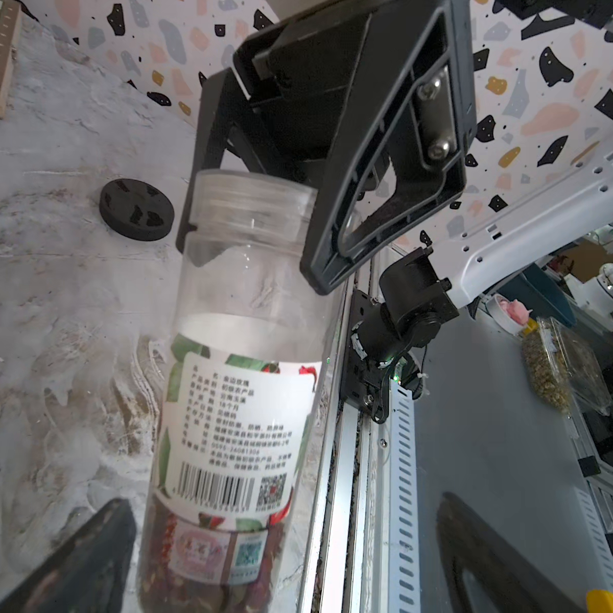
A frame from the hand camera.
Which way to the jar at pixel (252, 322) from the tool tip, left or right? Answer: Left
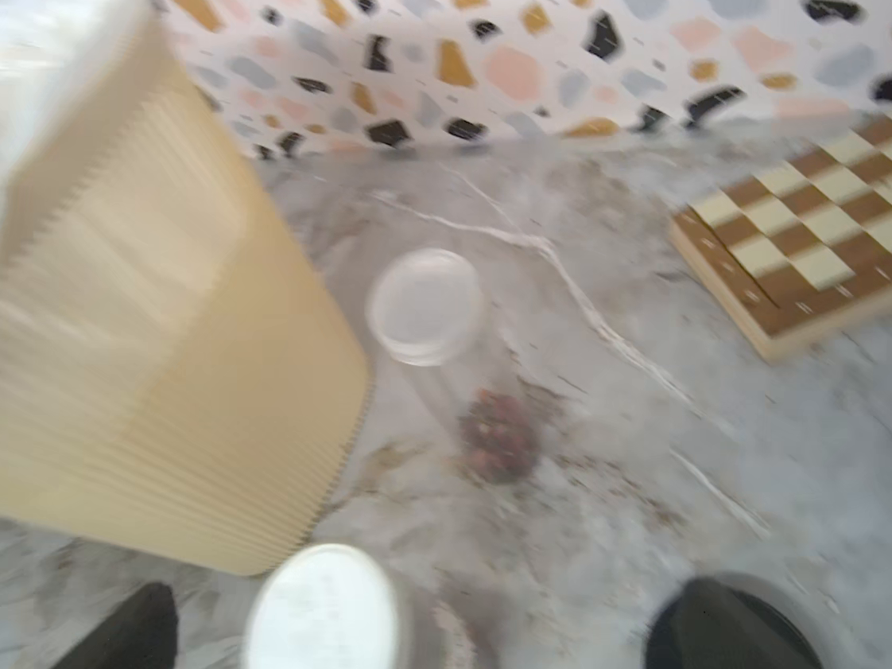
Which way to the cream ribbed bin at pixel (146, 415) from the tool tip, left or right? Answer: Left
